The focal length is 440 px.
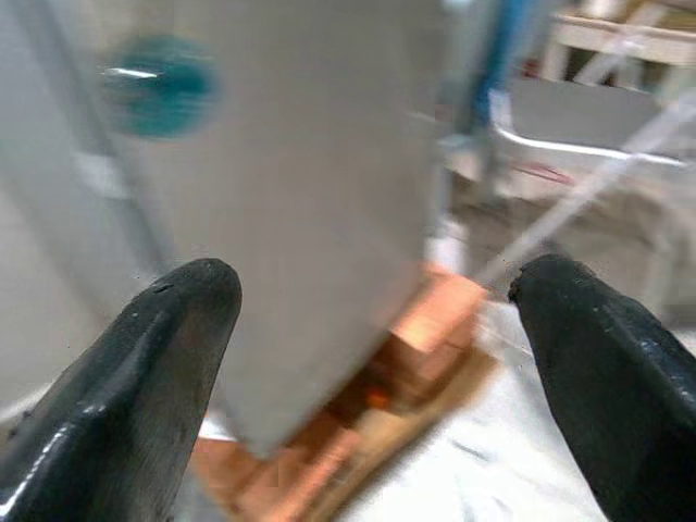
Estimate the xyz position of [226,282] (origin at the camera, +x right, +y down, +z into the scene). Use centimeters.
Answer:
(-2.7, 0.6, 10.1)

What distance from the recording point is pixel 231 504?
72.2 cm

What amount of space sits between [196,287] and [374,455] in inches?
31.11

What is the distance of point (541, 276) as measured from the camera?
0.300ft

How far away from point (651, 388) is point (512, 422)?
89.6cm

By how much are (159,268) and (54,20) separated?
0.195 m

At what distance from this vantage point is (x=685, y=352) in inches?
2.50

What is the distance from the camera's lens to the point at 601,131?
900 millimetres

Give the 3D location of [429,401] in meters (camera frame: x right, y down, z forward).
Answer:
(0.160, 0.284, 0.859)

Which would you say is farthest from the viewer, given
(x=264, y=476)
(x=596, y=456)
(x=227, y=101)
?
(x=264, y=476)

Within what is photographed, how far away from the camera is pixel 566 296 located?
0.081 m

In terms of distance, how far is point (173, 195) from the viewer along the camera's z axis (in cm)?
33.4

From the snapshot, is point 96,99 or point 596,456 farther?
point 96,99

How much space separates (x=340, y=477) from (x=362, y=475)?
3.8 centimetres

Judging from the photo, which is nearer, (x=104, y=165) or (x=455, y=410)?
(x=104, y=165)

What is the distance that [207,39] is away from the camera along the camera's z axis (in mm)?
304

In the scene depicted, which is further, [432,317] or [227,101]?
[432,317]

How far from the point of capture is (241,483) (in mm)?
716

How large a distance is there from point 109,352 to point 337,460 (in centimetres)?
77.4

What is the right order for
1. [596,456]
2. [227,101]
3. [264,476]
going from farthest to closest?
1. [264,476]
2. [227,101]
3. [596,456]

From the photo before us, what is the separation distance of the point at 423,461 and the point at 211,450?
384 mm

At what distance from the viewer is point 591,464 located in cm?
7.6

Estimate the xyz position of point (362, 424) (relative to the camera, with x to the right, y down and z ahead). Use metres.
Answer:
(0.031, 0.325, 0.850)
